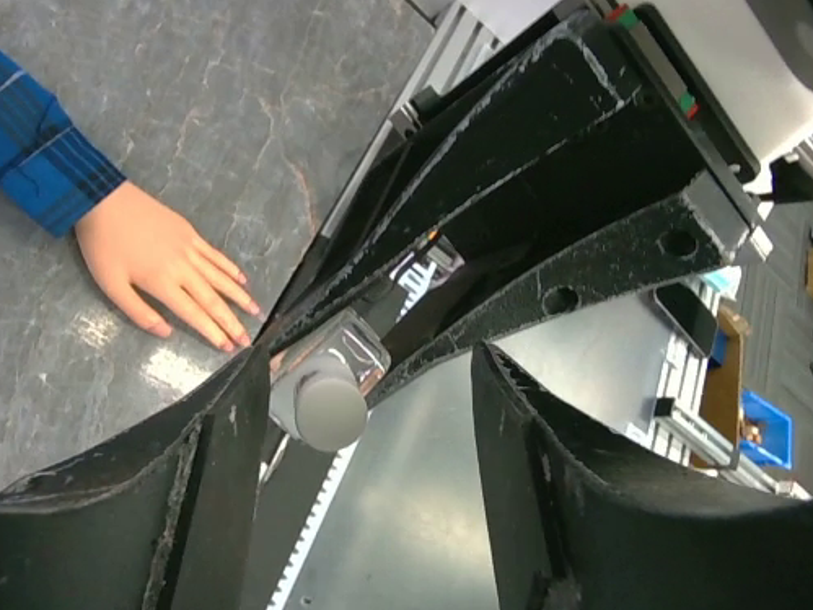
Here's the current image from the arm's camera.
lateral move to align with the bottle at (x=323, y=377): Left by 0.010m.
